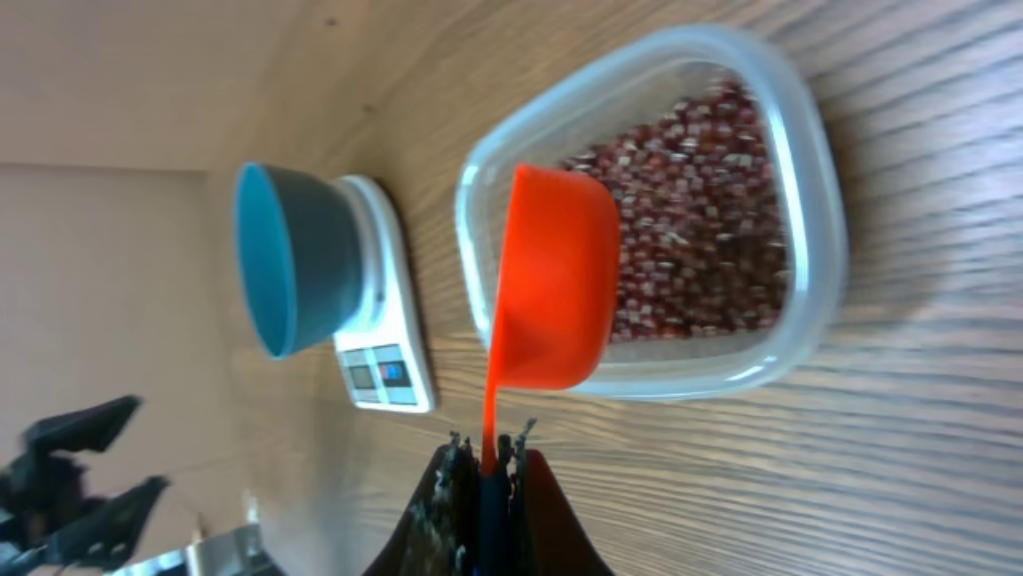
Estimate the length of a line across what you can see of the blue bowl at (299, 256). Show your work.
Real size ~ 13.7 cm
Edges: (287, 171), (312, 343)
Apparent size = sqrt((312 - 287)**2 + (343 - 171)**2) = 174 px
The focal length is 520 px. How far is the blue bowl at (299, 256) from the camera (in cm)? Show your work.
Distance = focal length * real size / apparent size = 520 * 13.7 / 174 = 40.9 cm
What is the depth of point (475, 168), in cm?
24.0
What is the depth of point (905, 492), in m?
0.187
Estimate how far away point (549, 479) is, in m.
0.079
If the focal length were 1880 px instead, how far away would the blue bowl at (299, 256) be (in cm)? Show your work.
Distance = focal length * real size / apparent size = 1880 * 13.7 / 174 = 148.0 cm
